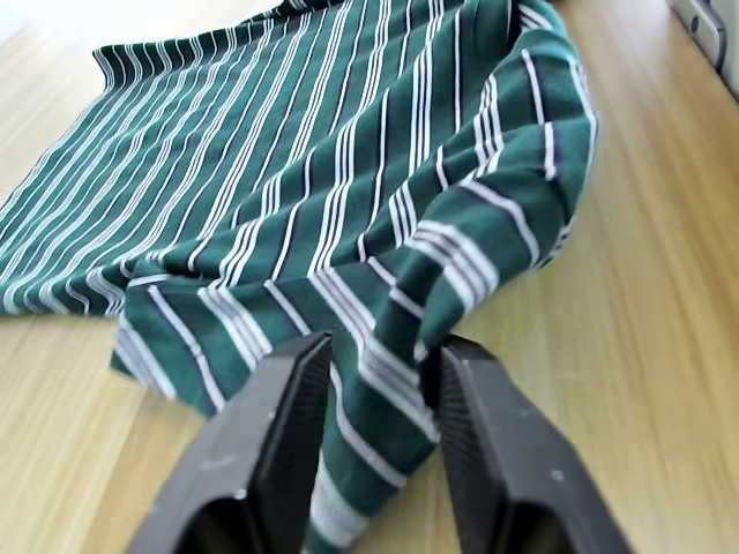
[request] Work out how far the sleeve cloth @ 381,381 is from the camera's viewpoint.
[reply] Seen from the camera, the sleeve cloth @ 381,381 lies at a depth of 0.093 m.
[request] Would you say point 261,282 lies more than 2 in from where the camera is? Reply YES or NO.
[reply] YES
